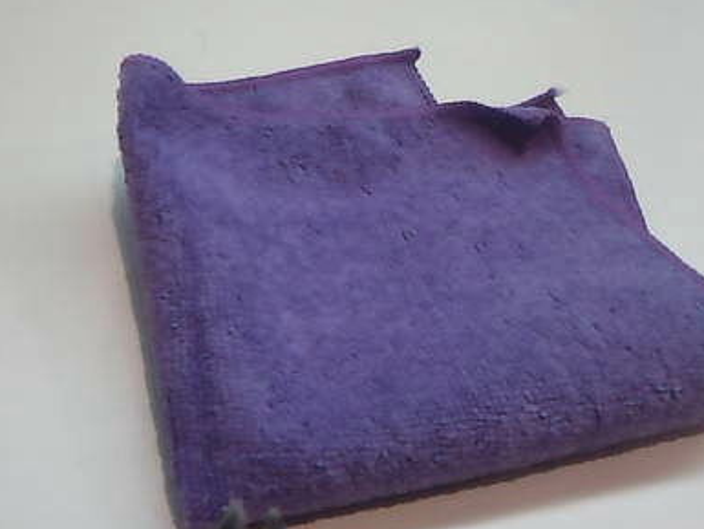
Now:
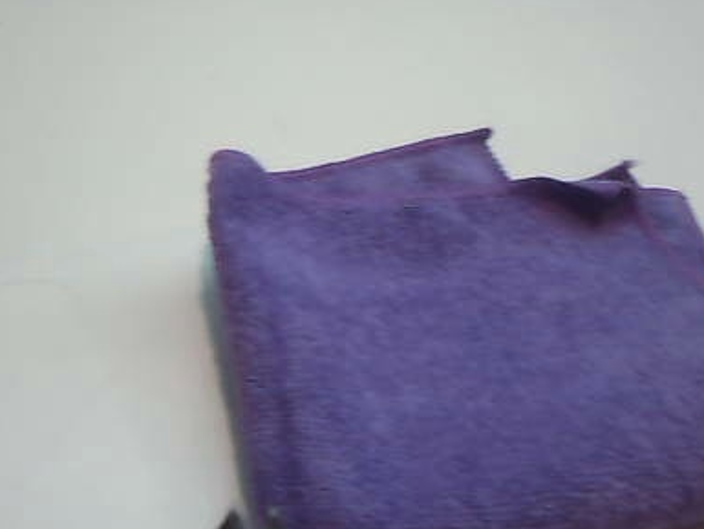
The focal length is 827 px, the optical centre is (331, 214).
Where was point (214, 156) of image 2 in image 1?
[126, 61]
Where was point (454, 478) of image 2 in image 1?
[369, 400]
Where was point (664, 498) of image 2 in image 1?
[574, 421]
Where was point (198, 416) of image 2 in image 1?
[106, 335]
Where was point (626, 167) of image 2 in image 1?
[552, 95]
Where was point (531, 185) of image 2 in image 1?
[458, 109]
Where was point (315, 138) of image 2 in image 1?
[238, 51]
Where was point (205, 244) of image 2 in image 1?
[117, 155]
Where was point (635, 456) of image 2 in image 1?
[548, 380]
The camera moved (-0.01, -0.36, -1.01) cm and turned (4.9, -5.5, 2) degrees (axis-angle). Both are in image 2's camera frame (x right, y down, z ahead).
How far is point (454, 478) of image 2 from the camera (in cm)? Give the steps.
Match in image 1: (369, 400)
Lens distortion: small
Without the rotation = (369, 400) rotated by (-4.9, 5.5, -2) degrees = (459, 475)
Parallax in x = 459 − 454 = 5 px, too small to triangulate
Estimated depth ≈ 20.4 cm
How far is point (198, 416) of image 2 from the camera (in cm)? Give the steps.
Match in image 1: (106, 335)
Lens distortion: small
Without the rotation = (106, 335) rotated by (-4.9, 5.5, -2) degrees = (192, 411)
Parallax in x = 192 − 198 = -6 px, too small to triangulate
Estimated depth ≈ 24.0 cm
